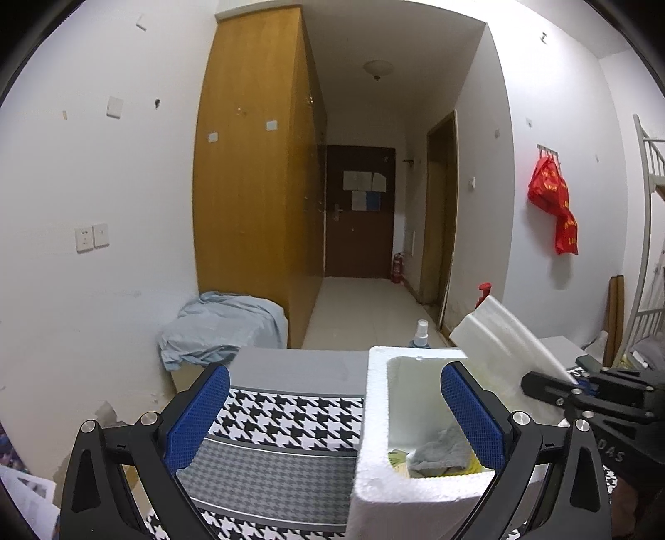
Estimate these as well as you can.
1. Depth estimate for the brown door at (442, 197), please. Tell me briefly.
Its depth is about 249.6cm.
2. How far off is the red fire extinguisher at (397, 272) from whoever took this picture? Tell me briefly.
372.9cm, roughly.
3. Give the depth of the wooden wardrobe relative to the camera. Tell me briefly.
The camera is 126.5cm from the wooden wardrobe.
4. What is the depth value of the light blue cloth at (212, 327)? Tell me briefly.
That's 113.1cm.
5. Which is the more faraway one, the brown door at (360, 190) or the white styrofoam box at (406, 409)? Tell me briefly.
The brown door, I'd say.
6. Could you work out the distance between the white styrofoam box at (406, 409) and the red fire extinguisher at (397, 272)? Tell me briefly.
roughly 359.0cm
